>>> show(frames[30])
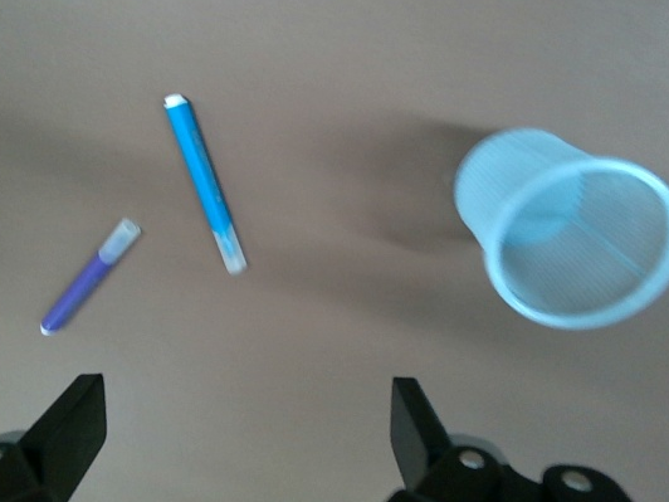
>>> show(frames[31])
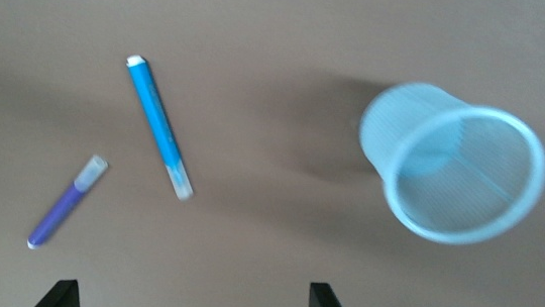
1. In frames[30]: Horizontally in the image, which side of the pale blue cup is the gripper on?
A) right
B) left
B)
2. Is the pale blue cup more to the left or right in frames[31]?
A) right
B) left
A)
